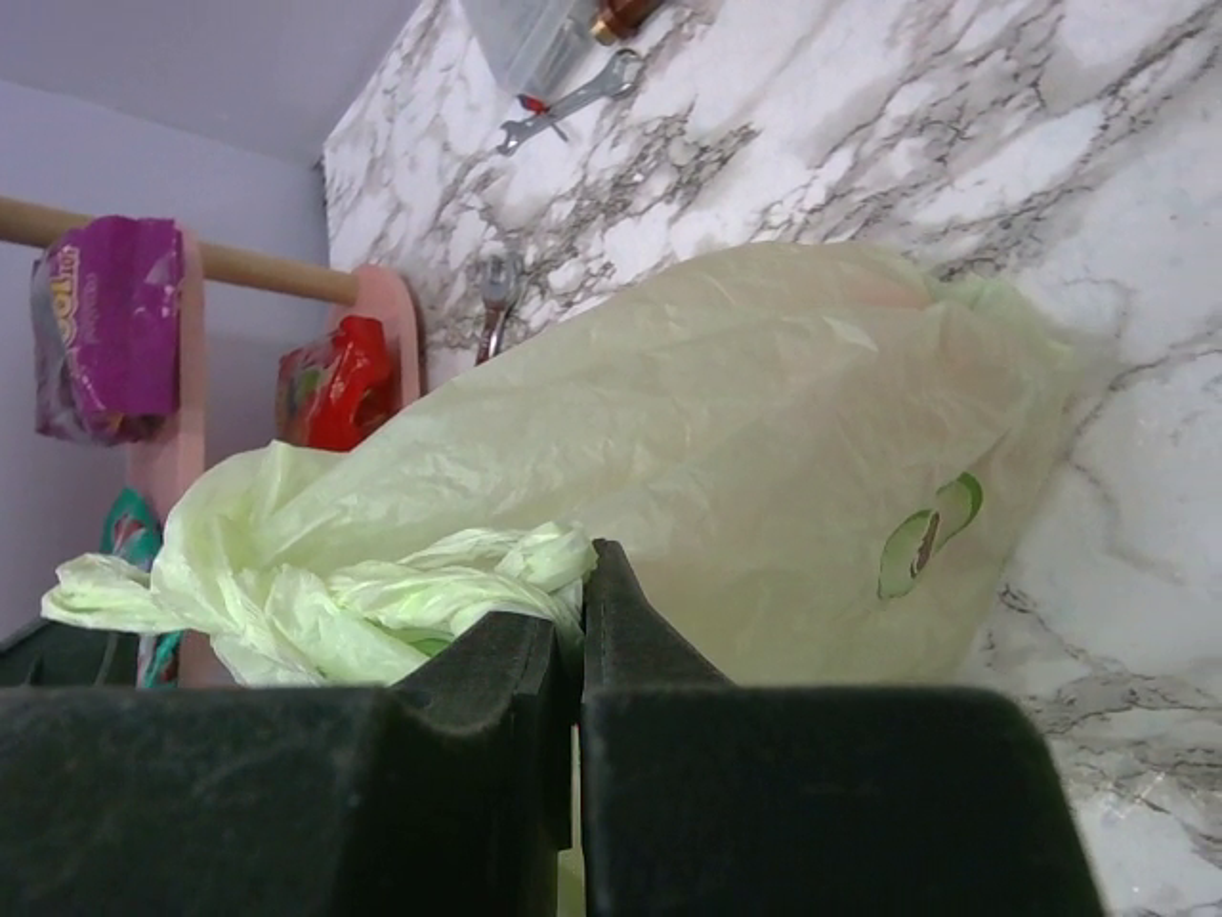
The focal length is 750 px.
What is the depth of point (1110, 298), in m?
0.272
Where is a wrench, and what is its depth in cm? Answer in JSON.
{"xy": [617, 81], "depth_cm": 47.6}
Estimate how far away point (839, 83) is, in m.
0.359
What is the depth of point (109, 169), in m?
0.753
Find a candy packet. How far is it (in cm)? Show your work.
Position in the image: (104, 287)
Opposite edges: (99, 442), (109, 216)
Span in pixels = sqrt((109 - 99)^2 + (442 - 216)^2) = 226 px
Real span ≈ 14.5 cm
Distance from the camera = focal length * real span / span in pixels = 750 * 14.5 / 226 = 48.1 cm
